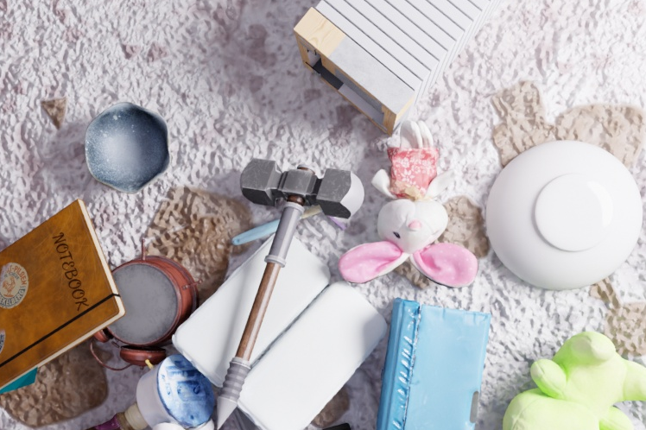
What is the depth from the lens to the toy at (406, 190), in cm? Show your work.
Edges: (422, 122), (422, 273)
Real size parallel to the image plane ≈ 17.6 cm
Size in the image = 273 - 122 = 151 px
Focal length ≈ 790 px
Depth = focal length · real size / size in the image = 790 · 17.6 / 151 = 92.1 cm
